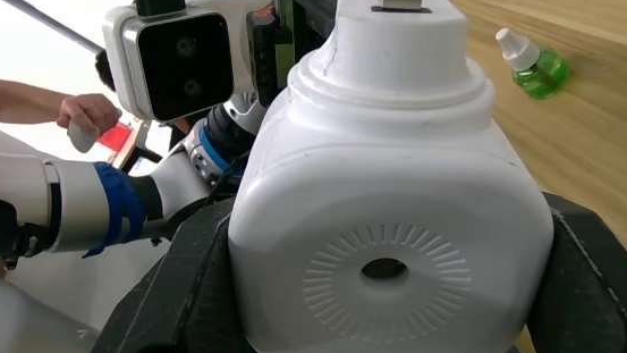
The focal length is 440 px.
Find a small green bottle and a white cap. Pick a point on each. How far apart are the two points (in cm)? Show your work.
Small green bottle: at (541, 73), depth ≈ 41.5 cm
White cap: at (522, 53), depth ≈ 40.9 cm
Gap in the image plane ≈ 2.7 cm
Depth gap = 41.5 − 40.9 = 0.6 cm
Straight-line distance = √(gap in the image plane² + depth gap²) = √(2.7² + 0.6²) = 2.8 cm
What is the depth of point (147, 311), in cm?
6.0
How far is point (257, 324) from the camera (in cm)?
8.3
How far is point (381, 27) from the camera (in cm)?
6.8
